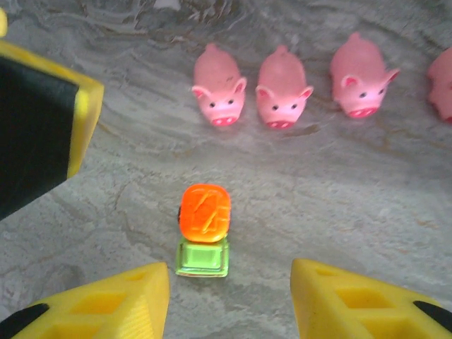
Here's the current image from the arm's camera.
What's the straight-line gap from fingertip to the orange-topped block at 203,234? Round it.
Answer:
0.04 m
